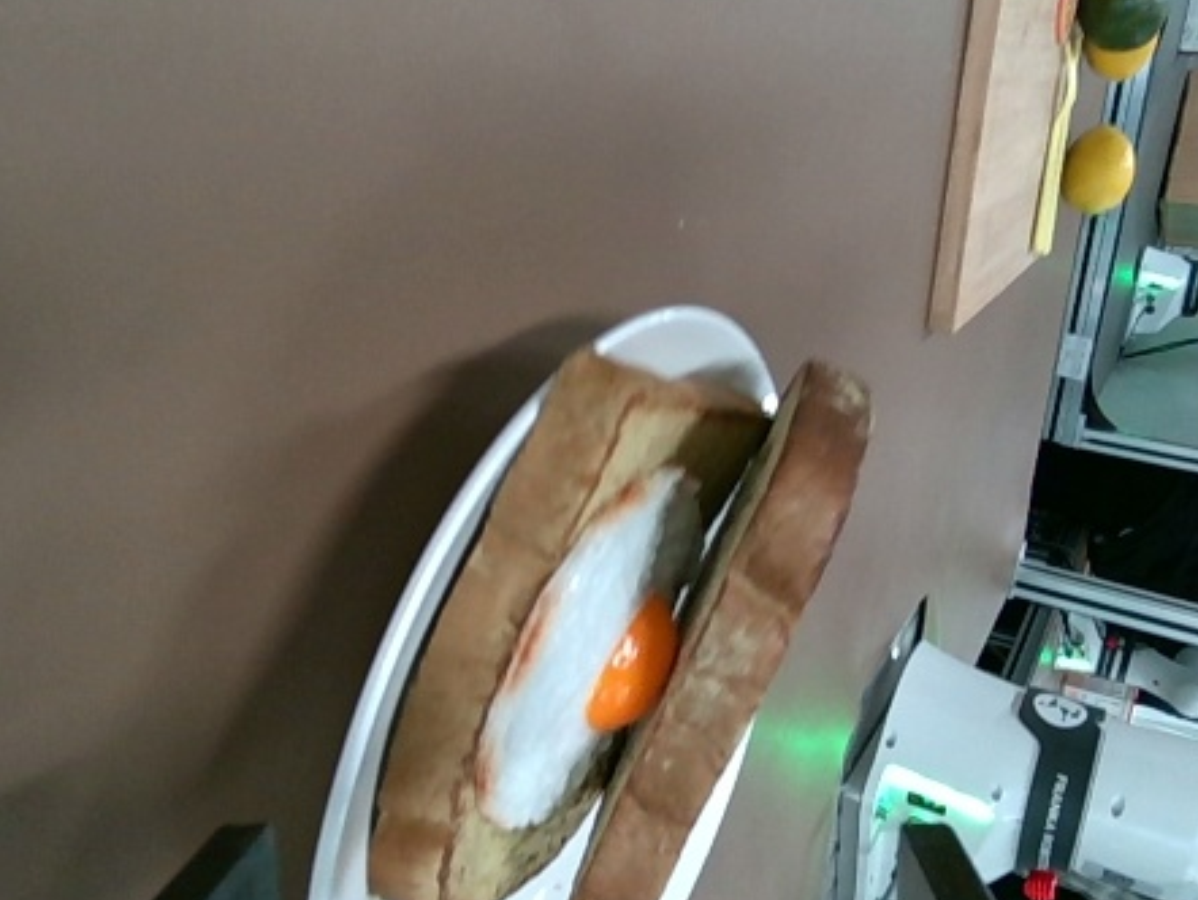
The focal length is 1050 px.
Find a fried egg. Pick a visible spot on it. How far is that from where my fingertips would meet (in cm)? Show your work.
Where the fingertips would meet: pixel (590, 845), depth ≈ 16.4 cm
Fried egg: pixel (627, 668), depth ≈ 22.9 cm
Forward = object depth - fingertip depth = 22.9 - 16.4 = 6.5 cm
Right of the fingertips ≈ 0.4 cm
Down from the fingertips ≈ -1.5 cm
Straight-line distance = sqrt(forward^2 + right^2 + down^2) = sqrt(6.5^2 + 0.4^2 + (-1.5)^2) = 6.7 cm
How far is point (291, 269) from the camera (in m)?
0.189
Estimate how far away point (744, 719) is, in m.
0.220
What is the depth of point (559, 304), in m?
0.272
